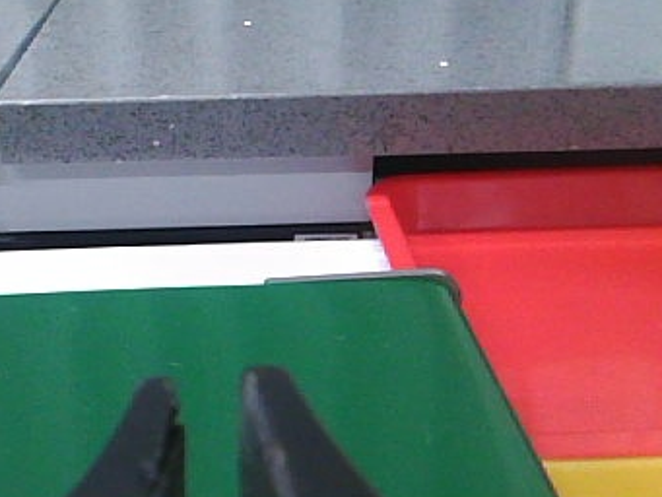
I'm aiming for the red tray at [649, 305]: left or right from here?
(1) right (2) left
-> (1)
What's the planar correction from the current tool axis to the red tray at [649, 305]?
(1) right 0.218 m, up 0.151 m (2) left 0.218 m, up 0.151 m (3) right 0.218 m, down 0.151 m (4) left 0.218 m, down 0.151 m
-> (3)
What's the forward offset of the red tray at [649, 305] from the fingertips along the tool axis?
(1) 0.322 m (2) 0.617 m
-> (1)
